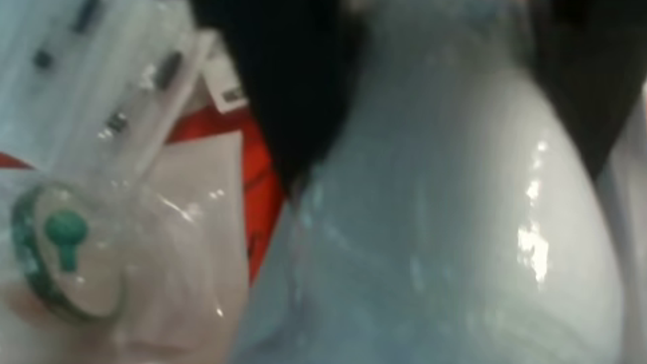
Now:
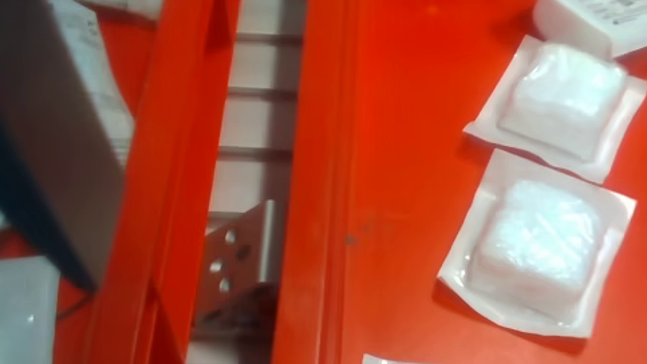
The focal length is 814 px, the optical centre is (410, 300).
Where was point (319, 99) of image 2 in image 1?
out of view
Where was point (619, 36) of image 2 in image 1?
out of view
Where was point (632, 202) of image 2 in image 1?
out of view
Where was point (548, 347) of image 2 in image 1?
out of view
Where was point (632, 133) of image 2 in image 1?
out of view
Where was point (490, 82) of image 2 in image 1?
out of view
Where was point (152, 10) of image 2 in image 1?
out of view
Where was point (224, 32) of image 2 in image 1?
out of view
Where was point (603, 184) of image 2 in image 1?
out of view
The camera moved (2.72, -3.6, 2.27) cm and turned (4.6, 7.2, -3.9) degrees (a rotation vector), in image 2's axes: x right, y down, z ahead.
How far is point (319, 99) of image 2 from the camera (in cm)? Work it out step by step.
In image 1: out of view, so can't triangulate
Depth ≈ 31.6 cm
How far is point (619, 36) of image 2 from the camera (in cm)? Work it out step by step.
In image 1: out of view, so can't triangulate
Depth ≈ 40.4 cm
